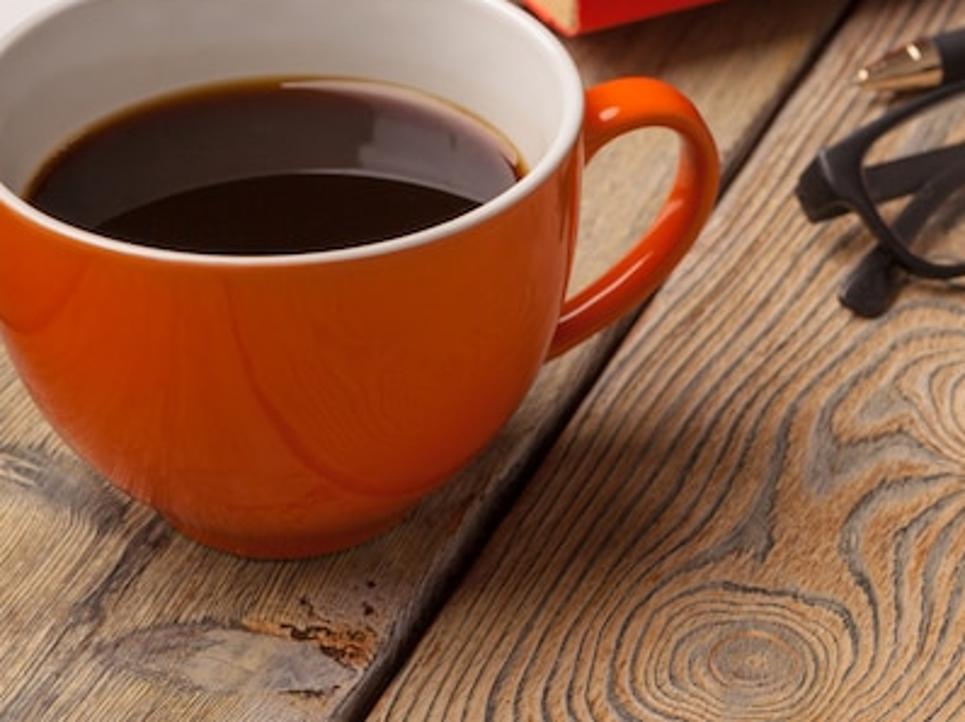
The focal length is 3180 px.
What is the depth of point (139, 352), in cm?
47.8
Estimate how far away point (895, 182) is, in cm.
62.5
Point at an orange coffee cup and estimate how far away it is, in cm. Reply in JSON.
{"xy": [330, 325], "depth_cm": 47.4}
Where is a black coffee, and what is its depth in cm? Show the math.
Position in the image: (275, 168)
Edge pixels: (32, 182), (517, 158)
Size in the image = sqrt((517 - 32)^2 + (182 - 158)^2) = 486 px
Physical size: about 8.0 cm
Depth = focal length * physical size / size in the image = 3180 * 8.0 / 486 = 52.3 cm
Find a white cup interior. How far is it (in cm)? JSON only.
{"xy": [265, 44], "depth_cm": 53.6}
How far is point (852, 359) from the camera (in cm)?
58.0
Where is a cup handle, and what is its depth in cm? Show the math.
Position in the image: (672, 214)
Edge pixels: (602, 328), (670, 86)
Size in the image = sqrt((670 - 602)^2 + (328 - 86)^2) = 251 px
Physical size: about 4.2 cm
Depth = focal length * physical size / size in the image = 3180 * 4.2 / 251 = 53.2 cm
